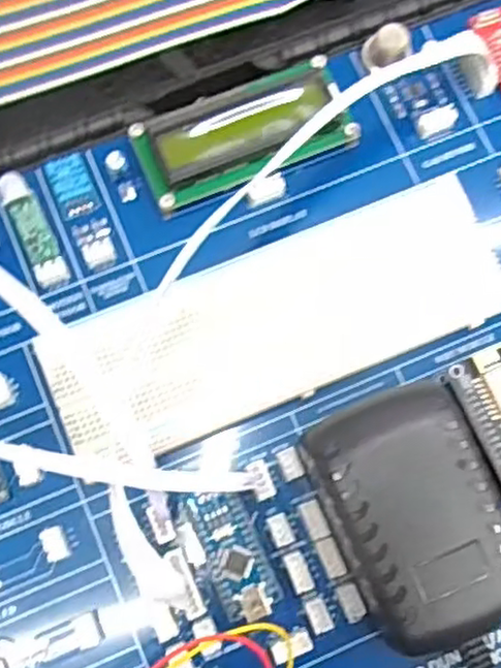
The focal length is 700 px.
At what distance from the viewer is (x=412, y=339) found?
0.262 m

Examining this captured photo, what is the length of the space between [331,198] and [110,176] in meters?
0.084

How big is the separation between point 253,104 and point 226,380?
10.3 centimetres

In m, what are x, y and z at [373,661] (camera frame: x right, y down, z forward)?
(0.041, 0.110, 0.231)

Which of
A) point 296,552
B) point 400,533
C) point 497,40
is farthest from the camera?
point 497,40

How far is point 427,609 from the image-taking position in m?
0.203

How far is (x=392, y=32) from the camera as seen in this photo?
274mm

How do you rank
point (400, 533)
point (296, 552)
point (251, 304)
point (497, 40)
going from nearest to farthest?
point (400, 533)
point (296, 552)
point (251, 304)
point (497, 40)

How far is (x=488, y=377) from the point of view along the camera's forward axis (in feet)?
0.792

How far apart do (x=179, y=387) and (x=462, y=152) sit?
14.3 cm

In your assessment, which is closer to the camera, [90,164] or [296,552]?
[296,552]

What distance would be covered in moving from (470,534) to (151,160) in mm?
172

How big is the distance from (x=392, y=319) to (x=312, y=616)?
110 millimetres

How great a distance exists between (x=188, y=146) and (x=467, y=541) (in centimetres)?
16.5

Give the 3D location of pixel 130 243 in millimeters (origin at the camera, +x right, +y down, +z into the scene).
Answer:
(-45, -34, 266)

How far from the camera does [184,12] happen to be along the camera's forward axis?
0.318 m

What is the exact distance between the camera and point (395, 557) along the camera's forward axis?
20.6 centimetres

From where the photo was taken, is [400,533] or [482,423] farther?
[482,423]

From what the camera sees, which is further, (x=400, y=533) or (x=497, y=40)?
(x=497, y=40)

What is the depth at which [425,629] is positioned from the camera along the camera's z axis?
0.202 m

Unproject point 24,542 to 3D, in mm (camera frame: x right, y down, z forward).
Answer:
(-78, 72, 239)

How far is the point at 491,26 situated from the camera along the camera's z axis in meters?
0.289

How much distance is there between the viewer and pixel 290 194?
0.888 feet
